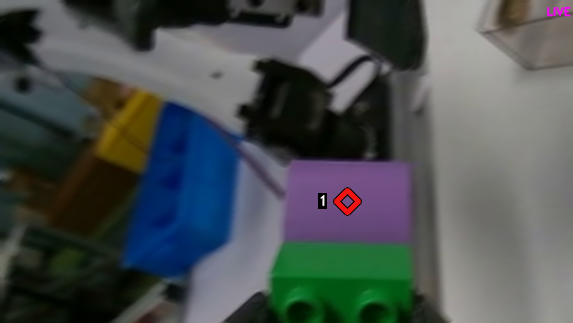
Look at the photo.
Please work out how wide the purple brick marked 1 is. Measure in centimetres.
Roughly 3.2 cm
